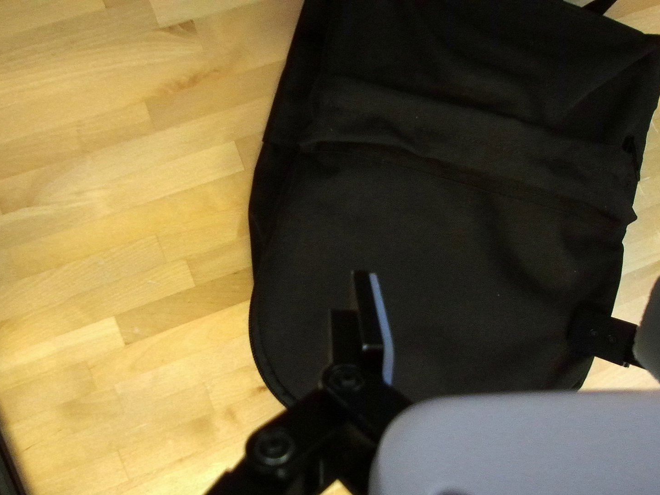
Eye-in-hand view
1. What's the depth of the spot at pixel (537, 118) in this frame? No need to be exact.
44 cm.
2. From where the camera sits, does the spot at pixel (5, 154) lie nearer than the spot at pixel (550, 411)?
No.
3. Tell me the distance between the camera and the spot at pixel (426, 235). No need to be exact.
41 cm.
